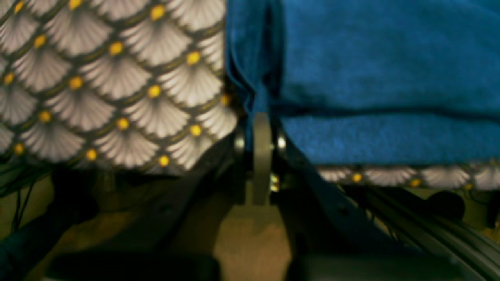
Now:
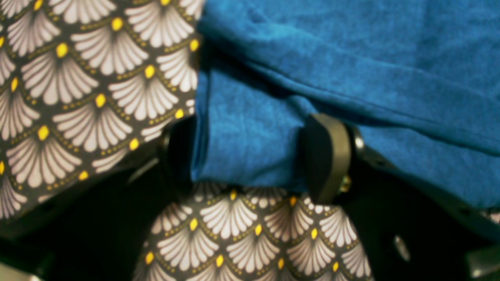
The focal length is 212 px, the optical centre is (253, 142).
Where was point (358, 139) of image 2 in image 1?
moved
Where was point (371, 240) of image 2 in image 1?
on the gripper
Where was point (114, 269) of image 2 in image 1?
on the gripper
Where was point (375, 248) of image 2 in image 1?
on the gripper
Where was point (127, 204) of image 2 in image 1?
on the gripper
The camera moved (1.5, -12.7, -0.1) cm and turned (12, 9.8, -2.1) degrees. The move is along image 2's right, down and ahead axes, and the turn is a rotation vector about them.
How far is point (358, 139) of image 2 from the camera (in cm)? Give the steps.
In image 1: it moved, so can't triangulate
Depth by eye ≈ 8.0 cm
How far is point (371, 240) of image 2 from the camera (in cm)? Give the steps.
In image 1: it moves with the camera, so can't triangulate
Depth by eye ≈ 7.9 cm
